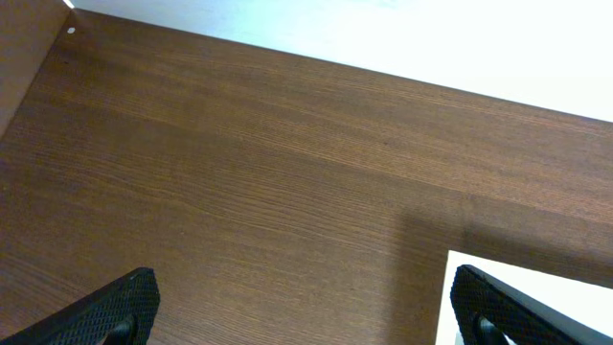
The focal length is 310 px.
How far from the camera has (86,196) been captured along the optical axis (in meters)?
0.392

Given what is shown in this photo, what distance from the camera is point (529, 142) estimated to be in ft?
1.395

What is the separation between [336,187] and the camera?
402mm

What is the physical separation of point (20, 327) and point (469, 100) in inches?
24.79

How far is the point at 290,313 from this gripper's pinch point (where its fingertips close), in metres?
0.296

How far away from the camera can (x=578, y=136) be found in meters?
0.429

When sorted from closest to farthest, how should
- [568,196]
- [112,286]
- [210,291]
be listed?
1. [112,286]
2. [210,291]
3. [568,196]

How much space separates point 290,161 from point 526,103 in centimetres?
34.4

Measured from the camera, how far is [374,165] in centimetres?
41.2

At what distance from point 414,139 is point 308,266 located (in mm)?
219

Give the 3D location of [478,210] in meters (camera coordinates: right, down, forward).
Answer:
(0.220, 0.047, 0.398)

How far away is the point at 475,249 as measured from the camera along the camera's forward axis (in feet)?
1.262

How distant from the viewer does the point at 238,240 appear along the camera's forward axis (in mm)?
382

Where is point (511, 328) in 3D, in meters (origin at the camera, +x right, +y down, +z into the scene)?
(0.046, 0.035, 0.069)

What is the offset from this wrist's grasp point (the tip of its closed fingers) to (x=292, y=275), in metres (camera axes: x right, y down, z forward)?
(-0.017, 0.088, 0.277)

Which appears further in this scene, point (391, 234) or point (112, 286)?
point (391, 234)

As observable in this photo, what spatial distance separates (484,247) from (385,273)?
13.0 cm

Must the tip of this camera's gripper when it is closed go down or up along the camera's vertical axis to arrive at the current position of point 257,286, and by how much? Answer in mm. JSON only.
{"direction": "down", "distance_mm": 100}

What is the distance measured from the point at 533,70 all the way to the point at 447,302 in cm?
29.5

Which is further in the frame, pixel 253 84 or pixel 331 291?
pixel 253 84

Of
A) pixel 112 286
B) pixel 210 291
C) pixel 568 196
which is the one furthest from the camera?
pixel 568 196

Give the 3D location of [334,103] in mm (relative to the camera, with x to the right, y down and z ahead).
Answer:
(38, -98, 436)

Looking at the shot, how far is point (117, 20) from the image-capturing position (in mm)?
465

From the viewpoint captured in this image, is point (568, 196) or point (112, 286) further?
point (568, 196)

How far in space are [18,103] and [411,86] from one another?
54.8 centimetres

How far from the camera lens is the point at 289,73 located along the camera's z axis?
447 millimetres

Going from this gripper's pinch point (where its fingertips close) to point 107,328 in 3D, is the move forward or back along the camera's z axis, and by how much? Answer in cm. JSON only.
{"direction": "back", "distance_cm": 2.3}
